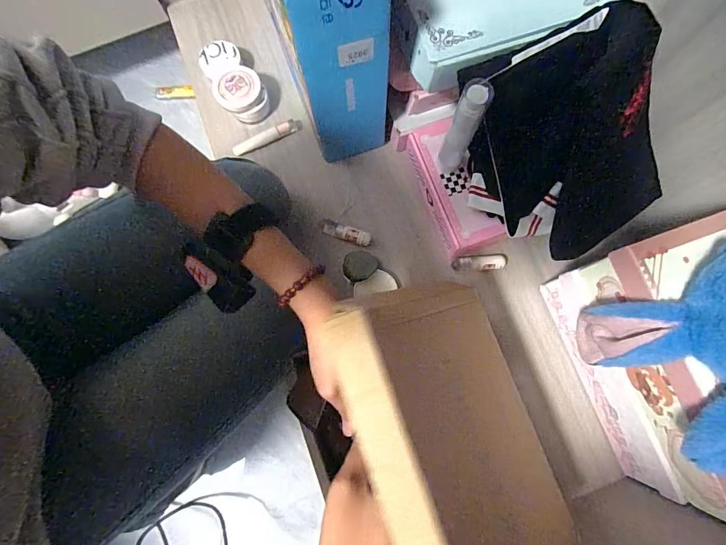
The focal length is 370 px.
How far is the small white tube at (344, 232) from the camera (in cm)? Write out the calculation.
Endpoints: (322, 225), (371, 241)
Physical size ≈ 7.9 cm
Apparent size = sqrt((371 - 322)^2 + (241 - 225)^2) = 52 px
Depth = focal length * physical size / apparent size = 370 * 7.9 / 52 = 56.2 cm
